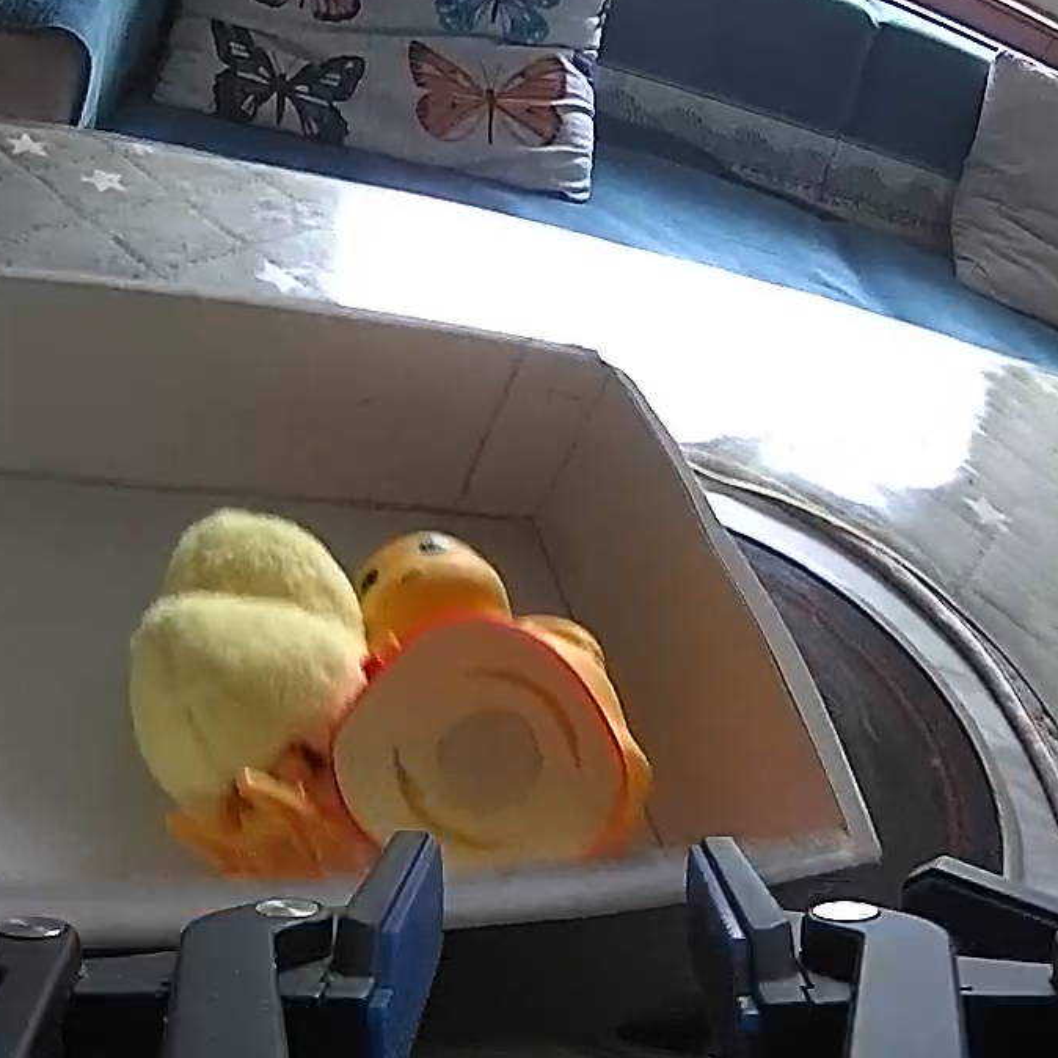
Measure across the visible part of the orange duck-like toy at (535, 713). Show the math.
Physical size ≈ 5.3 cm
Endpoints: (368, 686), (628, 728)
Apparent size = √((628 − 368)² + (728 − 686)²) = 263 px
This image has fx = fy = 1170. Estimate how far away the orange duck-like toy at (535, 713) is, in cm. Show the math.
Distance from the camera = focal length × physical size ÷ apparent size = 1170 × 5.3 ÷ 263 = 23.6 cm
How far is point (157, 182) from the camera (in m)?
0.51
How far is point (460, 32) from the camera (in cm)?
146.7
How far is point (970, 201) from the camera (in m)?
1.94
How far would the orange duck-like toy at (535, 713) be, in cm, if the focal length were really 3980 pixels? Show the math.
Distance from the camera = focal length × physical size ÷ apparent size = 3980 × 5.3 ÷ 263 = 80.2 cm
